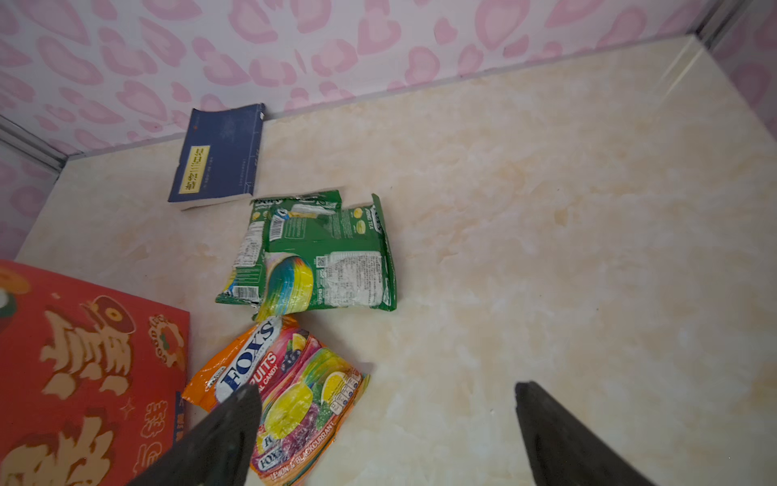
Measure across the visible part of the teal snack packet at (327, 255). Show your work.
True size ~ 13.9 cm
Edge pixels: (264, 261), (390, 251)
Apparent size = sqrt((390 - 264)**2 + (261 - 251)**2) = 126 px
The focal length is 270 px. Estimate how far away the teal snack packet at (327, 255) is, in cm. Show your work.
Distance = focal length * true size / apparent size = 270 * 13.9 / 126 = 29.8 cm
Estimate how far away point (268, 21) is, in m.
0.386
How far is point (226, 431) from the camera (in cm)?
7.7
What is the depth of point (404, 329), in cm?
30.3
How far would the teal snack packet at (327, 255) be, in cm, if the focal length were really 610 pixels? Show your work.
Distance = focal length * true size / apparent size = 610 * 13.9 / 126 = 67.3 cm
